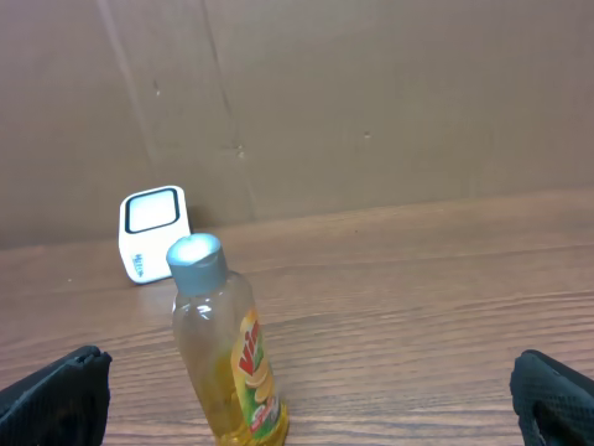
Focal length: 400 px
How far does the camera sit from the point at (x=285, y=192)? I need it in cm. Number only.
64.5
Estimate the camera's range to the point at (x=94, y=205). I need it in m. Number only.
0.703
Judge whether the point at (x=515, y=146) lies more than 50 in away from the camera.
No.
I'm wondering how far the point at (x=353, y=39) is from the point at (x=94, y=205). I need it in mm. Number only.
502
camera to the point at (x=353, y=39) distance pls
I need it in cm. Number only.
53.2
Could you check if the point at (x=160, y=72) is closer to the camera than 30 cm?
No.
